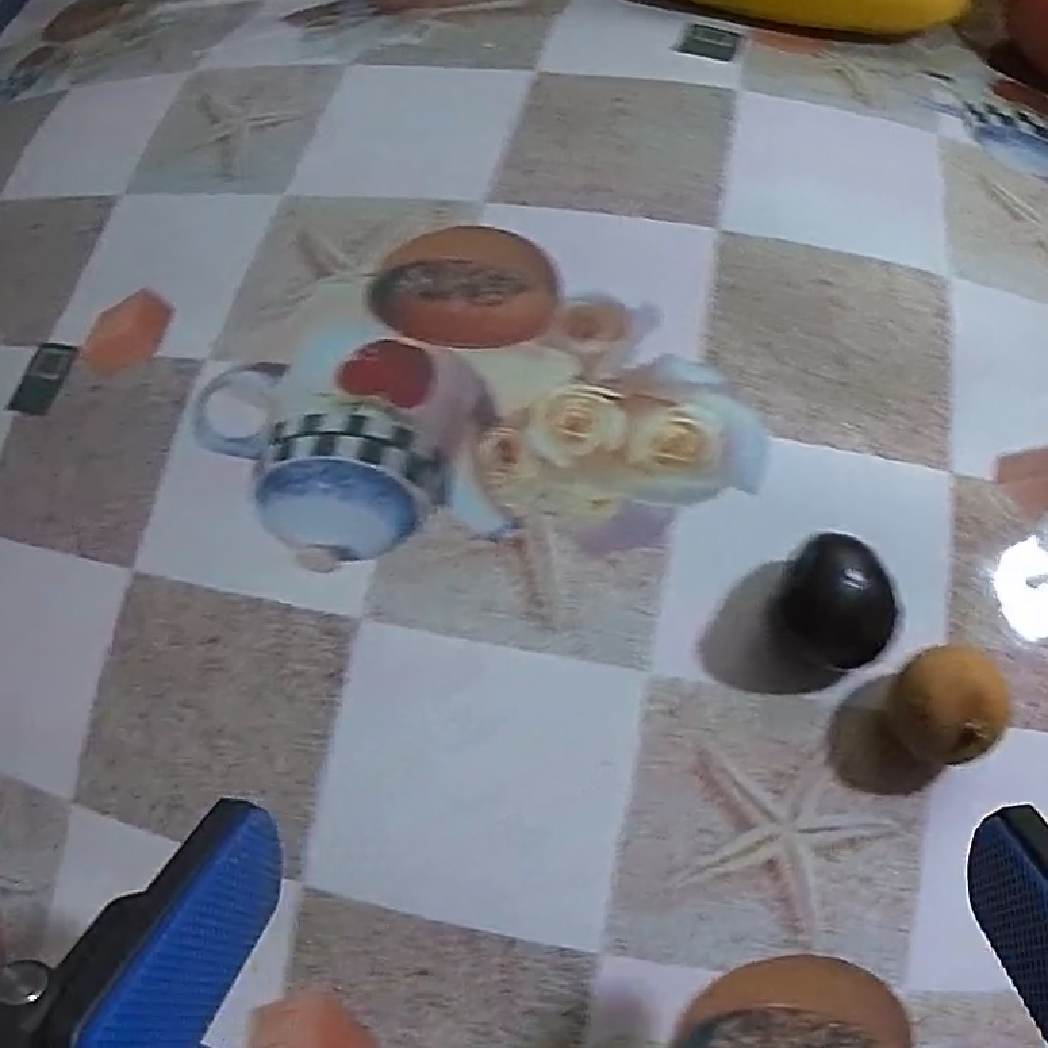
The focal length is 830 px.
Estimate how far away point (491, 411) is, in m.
0.20
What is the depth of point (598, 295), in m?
0.21
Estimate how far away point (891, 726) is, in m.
0.17
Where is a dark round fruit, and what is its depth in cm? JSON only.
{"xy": [832, 614], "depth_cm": 16.3}
